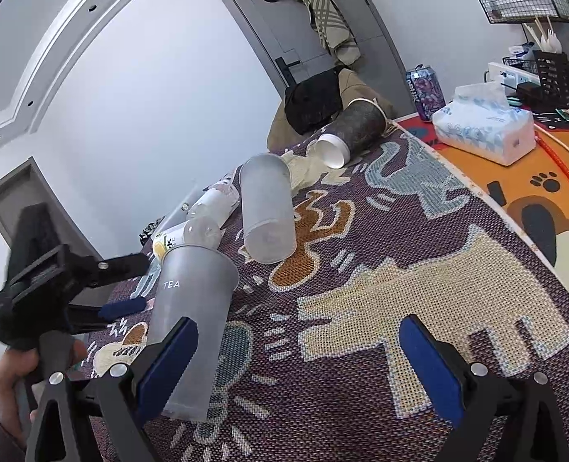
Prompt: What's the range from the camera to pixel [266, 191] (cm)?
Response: 32.0

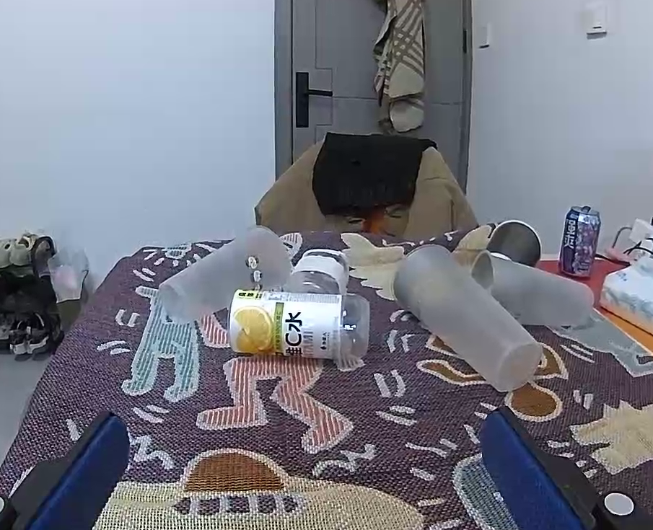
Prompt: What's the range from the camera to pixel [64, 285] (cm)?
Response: 169.1

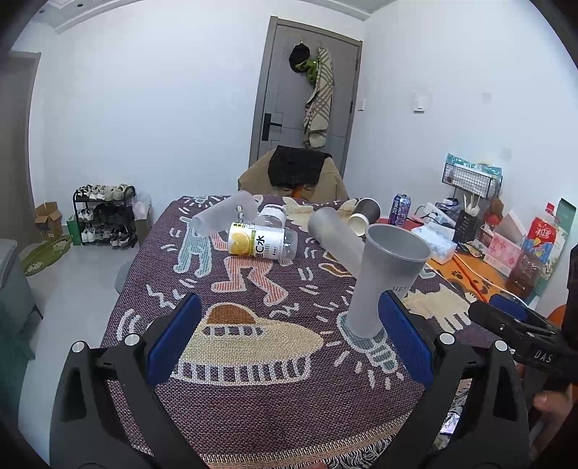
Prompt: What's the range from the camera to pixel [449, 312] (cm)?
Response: 33.0

